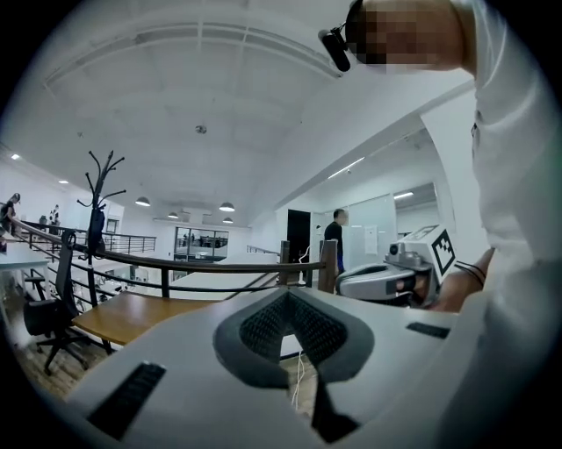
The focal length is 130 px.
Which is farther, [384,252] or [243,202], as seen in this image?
[243,202]

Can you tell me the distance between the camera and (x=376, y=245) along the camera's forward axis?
2730 mm

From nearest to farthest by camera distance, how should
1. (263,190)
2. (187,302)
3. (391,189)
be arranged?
1. (187,302)
2. (391,189)
3. (263,190)

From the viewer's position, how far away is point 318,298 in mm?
86

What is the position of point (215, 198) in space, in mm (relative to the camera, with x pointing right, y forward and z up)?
(-3347, 6069, 1233)

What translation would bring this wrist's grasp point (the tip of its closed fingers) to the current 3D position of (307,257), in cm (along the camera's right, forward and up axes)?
(84.3, 438.1, -113.3)

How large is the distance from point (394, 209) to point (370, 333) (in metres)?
3.35

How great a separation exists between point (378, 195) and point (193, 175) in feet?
19.26

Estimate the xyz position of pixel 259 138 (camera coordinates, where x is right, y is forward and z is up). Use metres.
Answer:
(-0.582, 2.887, 2.071)

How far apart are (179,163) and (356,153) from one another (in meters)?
4.89

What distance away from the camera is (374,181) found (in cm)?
284.3

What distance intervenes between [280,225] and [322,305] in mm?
4041

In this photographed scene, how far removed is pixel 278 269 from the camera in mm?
1275

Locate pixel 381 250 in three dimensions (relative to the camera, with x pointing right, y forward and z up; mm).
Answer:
(2232, 2581, -614)

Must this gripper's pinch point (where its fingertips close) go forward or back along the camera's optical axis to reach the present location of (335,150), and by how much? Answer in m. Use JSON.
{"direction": "forward", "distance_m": 1.307}

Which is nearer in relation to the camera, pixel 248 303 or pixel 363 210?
pixel 248 303

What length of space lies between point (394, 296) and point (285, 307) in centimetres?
15.6

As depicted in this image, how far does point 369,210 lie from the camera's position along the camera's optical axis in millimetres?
3017

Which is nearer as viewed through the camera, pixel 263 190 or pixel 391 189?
pixel 391 189

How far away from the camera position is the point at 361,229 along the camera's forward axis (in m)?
3.20

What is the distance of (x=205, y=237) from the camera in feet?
22.26

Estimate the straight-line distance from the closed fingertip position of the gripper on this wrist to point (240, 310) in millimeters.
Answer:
52

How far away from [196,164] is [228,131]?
1885mm

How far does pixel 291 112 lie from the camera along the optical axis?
2171 millimetres

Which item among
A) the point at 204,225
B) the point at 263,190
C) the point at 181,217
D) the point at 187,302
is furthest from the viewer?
the point at 204,225

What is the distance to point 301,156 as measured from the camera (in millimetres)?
2194

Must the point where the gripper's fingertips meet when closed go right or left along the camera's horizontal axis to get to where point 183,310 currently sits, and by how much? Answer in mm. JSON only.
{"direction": "left", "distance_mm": 688}
